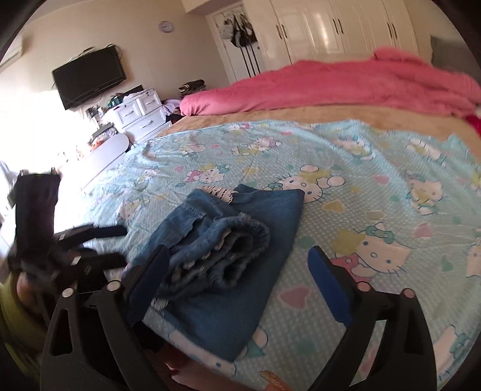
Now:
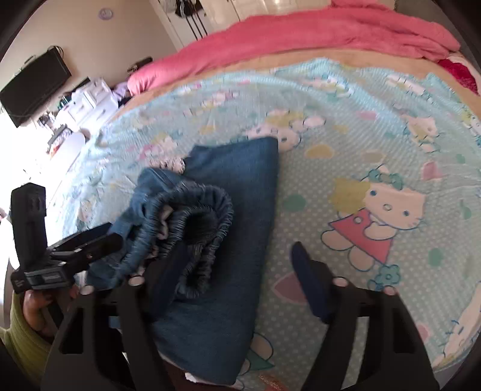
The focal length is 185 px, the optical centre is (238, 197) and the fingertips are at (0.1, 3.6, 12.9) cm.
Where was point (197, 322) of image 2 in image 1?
[219, 309]
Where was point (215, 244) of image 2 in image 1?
[247, 259]
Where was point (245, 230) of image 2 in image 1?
[267, 255]
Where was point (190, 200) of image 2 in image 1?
[244, 228]
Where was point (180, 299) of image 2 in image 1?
[209, 290]
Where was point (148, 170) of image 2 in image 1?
[201, 194]
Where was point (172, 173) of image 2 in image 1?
[221, 201]
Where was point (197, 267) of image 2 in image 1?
[230, 270]
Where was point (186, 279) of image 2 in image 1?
[223, 274]
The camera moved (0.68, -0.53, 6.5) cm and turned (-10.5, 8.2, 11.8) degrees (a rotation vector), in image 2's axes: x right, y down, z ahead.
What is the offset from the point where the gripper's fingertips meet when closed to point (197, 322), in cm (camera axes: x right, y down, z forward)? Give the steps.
Same point in image 1: (219, 309)
Lens distortion: too large to triangulate
Depth by eye ≈ 11.1 cm
Right of the camera ≈ -3.1 cm
Down from the camera ≈ 9.2 cm
From the fingertips = (right, down, depth) - fingertips = (-3.1, 9.2, 11.1) - (0.1, 3.6, 12.9) = (-3.2, 5.6, -1.8) cm
Is that point where the fingertips would close? no
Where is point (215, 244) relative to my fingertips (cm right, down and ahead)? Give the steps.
Same point in image 1: (247, 259)
Lens distortion: too large to triangulate
Depth by eye ≈ 13.2 cm
Right of the camera = (x - centre x) · depth / focal length = (215 - 238) · 13.2 / 185 = -1.6 cm
Down from the camera = (y - centre y) · depth / focal length = (244 - 197) · 13.2 / 185 = 3.4 cm
From the fingertips = (right, down, depth) - fingertips = (-1.6, 3.4, 13.2) - (0.1, 3.6, 12.9) = (-1.7, -0.2, 0.3) cm
Is that point where the fingertips would close? yes
